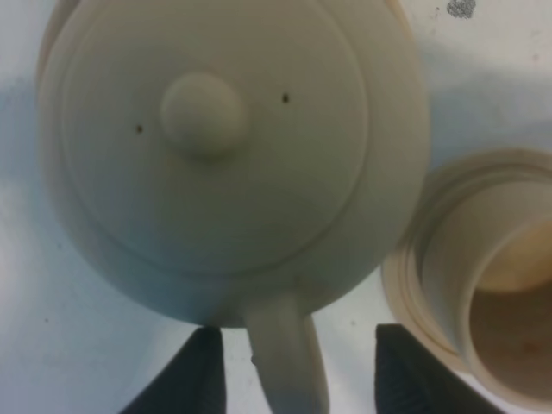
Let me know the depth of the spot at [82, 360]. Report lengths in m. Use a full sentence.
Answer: The camera is separated from the spot at [82, 360] by 0.163 metres.
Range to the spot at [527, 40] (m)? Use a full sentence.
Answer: The depth of the spot at [527, 40] is 0.150 metres.
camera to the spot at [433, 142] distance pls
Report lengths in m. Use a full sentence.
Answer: In camera coordinates, the spot at [433, 142] has a depth of 0.156 metres.
